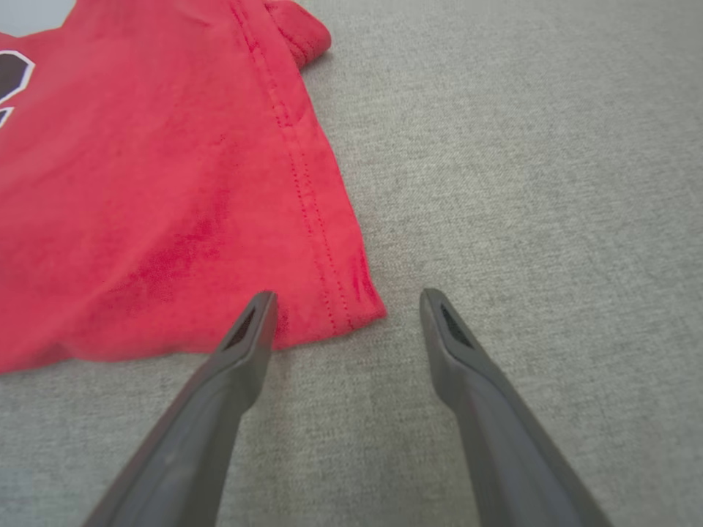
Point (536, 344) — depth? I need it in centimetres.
10.3 cm
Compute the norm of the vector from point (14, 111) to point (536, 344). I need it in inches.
9.3 in
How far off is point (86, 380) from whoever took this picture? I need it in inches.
4.4 in
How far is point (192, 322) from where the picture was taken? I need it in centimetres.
11.0 cm
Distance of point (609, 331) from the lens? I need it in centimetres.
10.2 cm
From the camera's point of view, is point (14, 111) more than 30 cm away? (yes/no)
no
